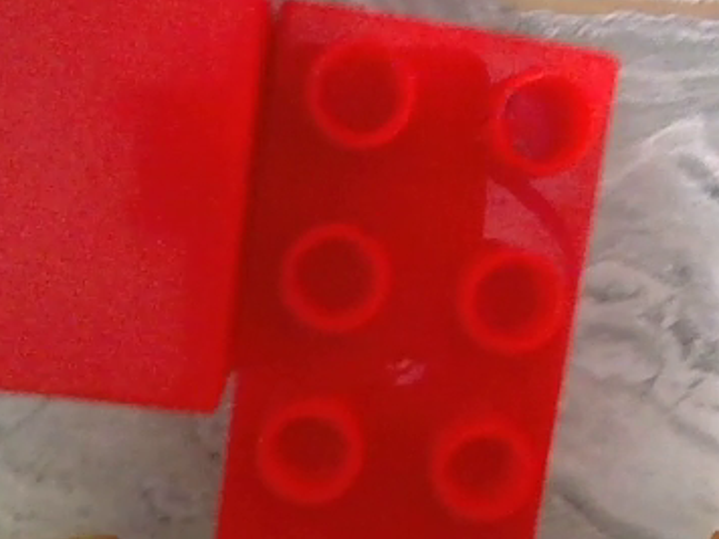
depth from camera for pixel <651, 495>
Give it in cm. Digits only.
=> 9.8
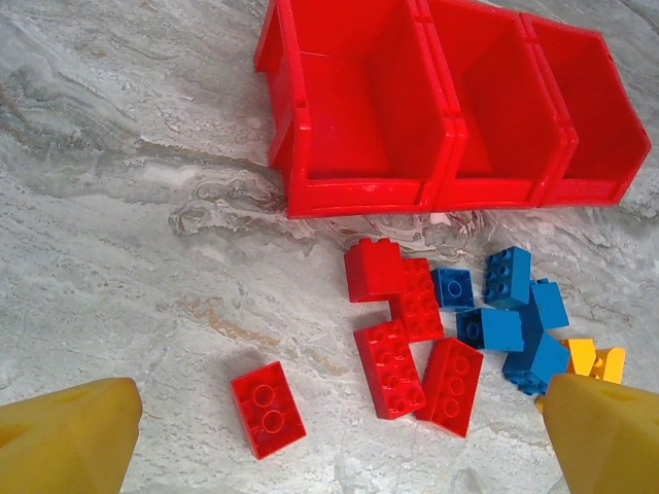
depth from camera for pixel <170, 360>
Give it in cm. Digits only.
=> 24.9
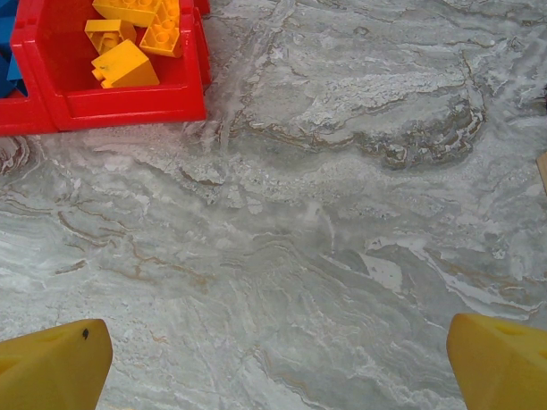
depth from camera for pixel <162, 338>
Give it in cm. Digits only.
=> 24.8
